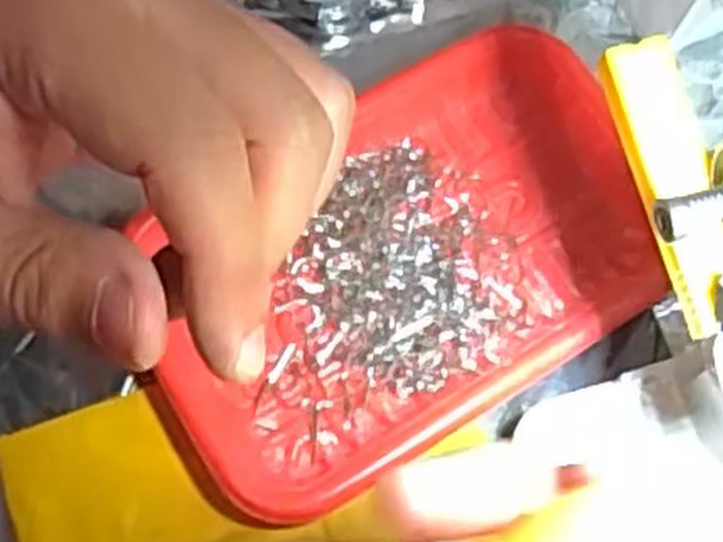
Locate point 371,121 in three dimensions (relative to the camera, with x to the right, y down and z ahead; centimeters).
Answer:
(0.4, -5.0, 32.9)

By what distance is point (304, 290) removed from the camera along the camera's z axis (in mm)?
317

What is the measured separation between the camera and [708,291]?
20.3 centimetres

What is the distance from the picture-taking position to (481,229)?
327 mm

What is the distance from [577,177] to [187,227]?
0.632 ft

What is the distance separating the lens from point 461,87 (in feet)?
1.118

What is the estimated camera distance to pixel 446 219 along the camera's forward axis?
326mm

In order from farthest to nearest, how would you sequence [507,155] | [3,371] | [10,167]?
[507,155] > [3,371] > [10,167]

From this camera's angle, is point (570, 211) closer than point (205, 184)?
No

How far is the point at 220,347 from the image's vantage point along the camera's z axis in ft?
0.597

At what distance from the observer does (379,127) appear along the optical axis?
33.2 centimetres

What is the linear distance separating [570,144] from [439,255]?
63mm

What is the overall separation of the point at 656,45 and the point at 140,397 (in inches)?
7.29

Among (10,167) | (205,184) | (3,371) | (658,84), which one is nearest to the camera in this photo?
(205,184)

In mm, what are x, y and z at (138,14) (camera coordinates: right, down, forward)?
(-42, -48, 188)

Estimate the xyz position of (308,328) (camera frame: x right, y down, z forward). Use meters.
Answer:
(-0.016, 0.018, 0.314)

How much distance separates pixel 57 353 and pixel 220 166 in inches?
6.11

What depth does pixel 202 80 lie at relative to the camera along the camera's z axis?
0.611ft

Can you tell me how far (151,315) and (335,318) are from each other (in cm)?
14.2

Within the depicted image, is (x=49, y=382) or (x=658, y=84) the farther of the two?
(x=49, y=382)

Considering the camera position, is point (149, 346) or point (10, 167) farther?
point (10, 167)

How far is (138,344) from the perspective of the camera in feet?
0.581

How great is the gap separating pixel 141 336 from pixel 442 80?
19.0 cm
